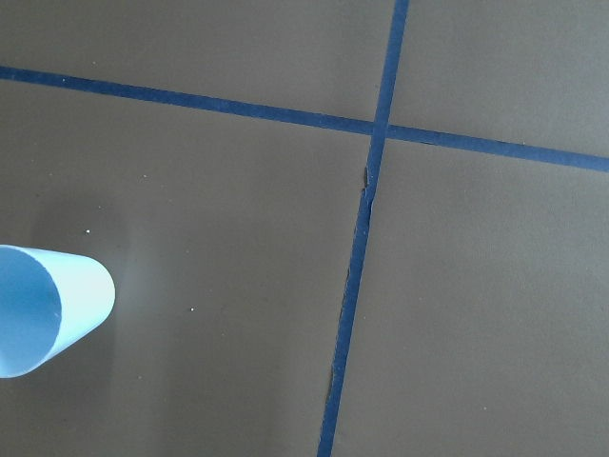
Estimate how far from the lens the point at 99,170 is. Roughly 33.8 cm
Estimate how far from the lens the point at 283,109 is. Roughly 33.1 cm
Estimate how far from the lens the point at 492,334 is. Roughly 32.1 cm
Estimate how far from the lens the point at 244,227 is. Roughly 33.2 cm
